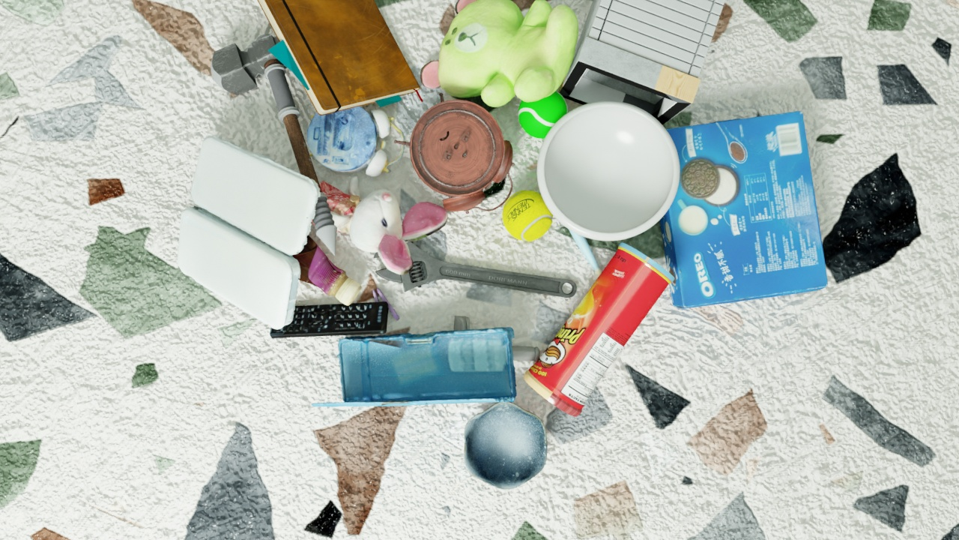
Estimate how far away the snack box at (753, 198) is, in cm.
91.3
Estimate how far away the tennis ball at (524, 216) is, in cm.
89.3
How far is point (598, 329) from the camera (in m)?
0.831
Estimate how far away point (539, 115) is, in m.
0.865
